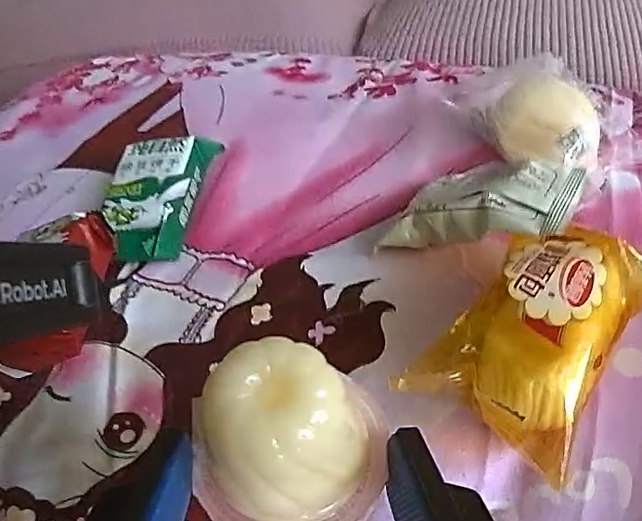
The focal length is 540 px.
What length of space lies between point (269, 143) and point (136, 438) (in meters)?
0.18

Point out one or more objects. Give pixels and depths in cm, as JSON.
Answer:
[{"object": "yellow bag", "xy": [544, 332], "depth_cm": 15.2}, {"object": "pudding cup", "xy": [282, 436], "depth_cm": 9.8}]

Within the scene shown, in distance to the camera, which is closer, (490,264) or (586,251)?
(586,251)

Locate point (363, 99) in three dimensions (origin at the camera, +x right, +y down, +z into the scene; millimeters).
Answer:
(28, -103, 333)

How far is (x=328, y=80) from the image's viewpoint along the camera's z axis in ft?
1.18

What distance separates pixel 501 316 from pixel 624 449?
0.07 meters

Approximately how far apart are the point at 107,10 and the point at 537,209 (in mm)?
640

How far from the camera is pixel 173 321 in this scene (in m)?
0.23

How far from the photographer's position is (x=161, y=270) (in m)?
0.26

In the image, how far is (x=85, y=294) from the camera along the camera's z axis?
106mm

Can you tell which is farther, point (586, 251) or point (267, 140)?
point (267, 140)

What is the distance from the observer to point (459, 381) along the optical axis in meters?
0.16

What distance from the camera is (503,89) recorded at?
0.26 metres

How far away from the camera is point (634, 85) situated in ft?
1.06

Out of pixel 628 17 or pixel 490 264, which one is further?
pixel 628 17

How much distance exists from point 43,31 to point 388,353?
2.313 feet

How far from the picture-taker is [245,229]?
0.27m

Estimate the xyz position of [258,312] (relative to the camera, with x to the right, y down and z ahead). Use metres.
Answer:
(-0.027, 0.022, 0.229)
